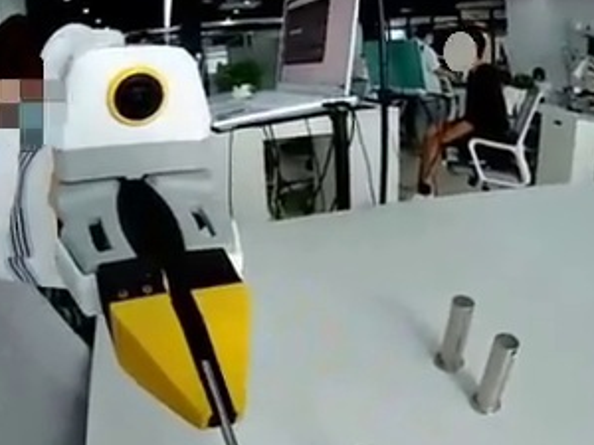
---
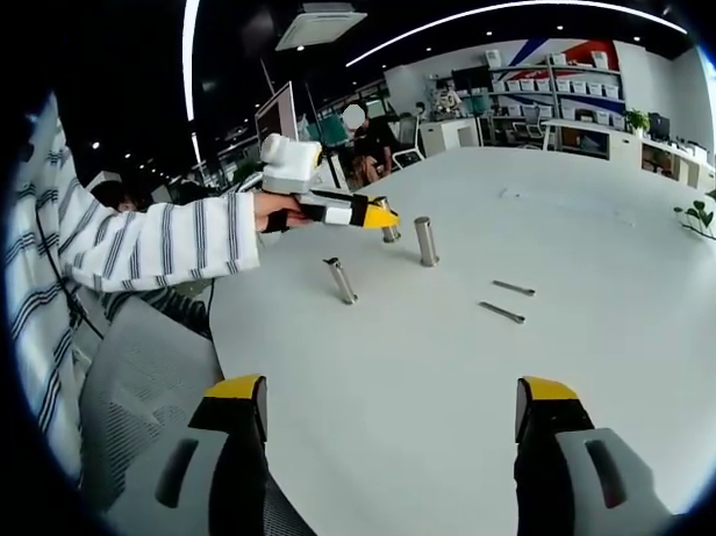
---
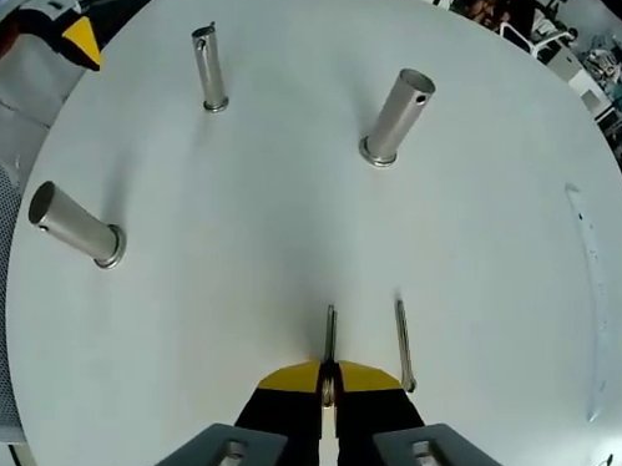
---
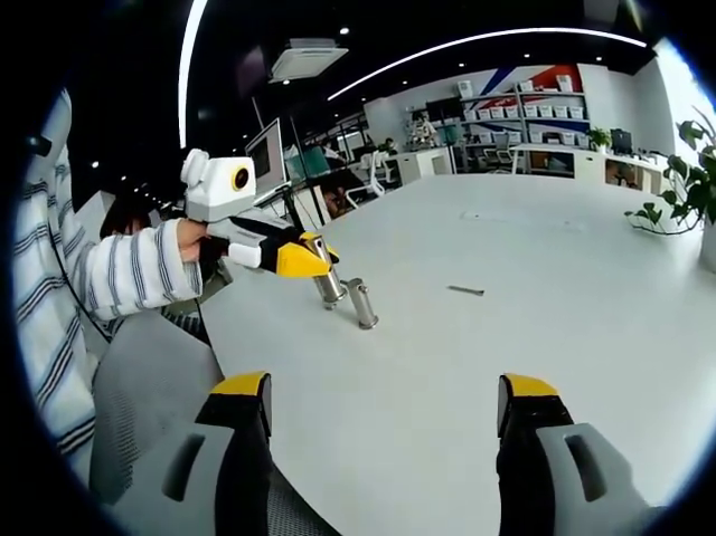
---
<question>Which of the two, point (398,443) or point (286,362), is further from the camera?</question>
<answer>point (286,362)</answer>
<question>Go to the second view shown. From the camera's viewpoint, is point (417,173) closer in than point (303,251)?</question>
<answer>no</answer>
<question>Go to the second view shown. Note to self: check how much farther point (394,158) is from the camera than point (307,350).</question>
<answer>~197.8 centimetres</answer>
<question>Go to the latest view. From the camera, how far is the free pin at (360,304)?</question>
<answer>~27.7 centimetres</answer>
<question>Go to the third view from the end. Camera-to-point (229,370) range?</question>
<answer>~27.2 centimetres</answer>
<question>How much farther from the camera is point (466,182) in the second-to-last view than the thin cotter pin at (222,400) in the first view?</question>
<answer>5.6 centimetres</answer>
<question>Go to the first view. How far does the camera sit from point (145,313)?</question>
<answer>~12.6 centimetres</answer>
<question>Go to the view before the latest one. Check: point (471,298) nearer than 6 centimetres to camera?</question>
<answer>no</answer>
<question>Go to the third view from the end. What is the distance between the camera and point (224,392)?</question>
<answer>~8.6 centimetres</answer>
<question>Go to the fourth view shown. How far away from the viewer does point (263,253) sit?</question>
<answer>~19.6 centimetres</answer>
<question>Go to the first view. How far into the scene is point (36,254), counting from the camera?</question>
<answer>~23.1 centimetres</answer>
